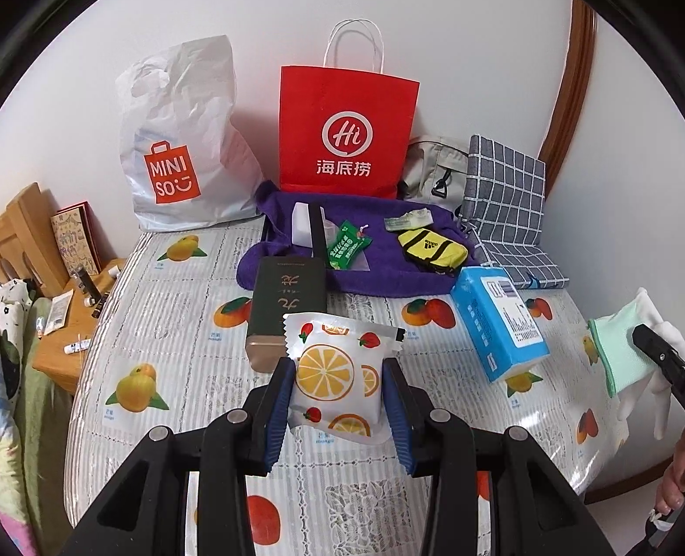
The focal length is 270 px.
In this image, the depth of the surface at (500,206) is roughly 0.470 m.
The z-distance from the camera to the surface at (390,199) is 0.505 m.
The range from the camera to the surface at (526,408) is 0.265 m.
Of the surface at (300,93) and the surface at (504,218), the more remote from the camera is the surface at (504,218).
The real-world distance between the surface at (300,93) and the surface at (504,218) is approximately 0.460 m.
The surface at (442,295) appears at a camera distance of 0.390 m.
The range from the camera to the surface at (201,356) is 0.270 m.
